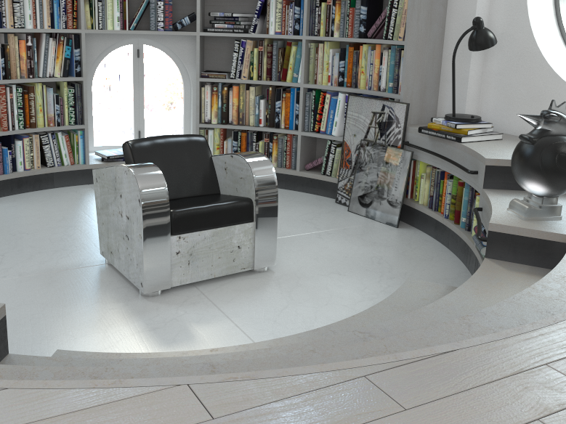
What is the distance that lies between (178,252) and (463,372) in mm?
2132

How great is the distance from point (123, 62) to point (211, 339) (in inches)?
1130

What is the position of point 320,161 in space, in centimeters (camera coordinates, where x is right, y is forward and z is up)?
(31, 531, 42)

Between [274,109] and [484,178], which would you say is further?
[274,109]

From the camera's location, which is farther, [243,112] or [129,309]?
[243,112]

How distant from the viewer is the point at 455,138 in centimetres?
405

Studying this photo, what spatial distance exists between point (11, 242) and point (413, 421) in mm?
3379

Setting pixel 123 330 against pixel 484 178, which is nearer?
pixel 123 330

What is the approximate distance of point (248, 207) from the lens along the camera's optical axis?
11.6ft

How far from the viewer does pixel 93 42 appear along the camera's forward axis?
540 cm

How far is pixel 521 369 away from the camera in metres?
1.43

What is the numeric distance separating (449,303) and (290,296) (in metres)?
1.03

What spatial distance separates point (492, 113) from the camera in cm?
451

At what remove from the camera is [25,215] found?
14.8ft

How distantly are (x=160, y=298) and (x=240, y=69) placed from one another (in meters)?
2.63

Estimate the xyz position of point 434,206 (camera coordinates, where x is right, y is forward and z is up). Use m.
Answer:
(1.02, 4.41, 0.04)

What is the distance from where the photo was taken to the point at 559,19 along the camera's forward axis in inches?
168

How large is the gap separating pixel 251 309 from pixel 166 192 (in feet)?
2.38

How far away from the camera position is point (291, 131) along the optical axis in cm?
532

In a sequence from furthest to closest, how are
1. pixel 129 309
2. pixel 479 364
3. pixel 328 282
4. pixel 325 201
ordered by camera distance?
pixel 325 201 → pixel 328 282 → pixel 129 309 → pixel 479 364

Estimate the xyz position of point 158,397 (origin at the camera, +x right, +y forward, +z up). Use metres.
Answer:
(-0.24, 1.26, -0.36)

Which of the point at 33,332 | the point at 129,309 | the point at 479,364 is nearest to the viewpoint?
the point at 479,364

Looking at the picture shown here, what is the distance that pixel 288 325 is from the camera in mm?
3089
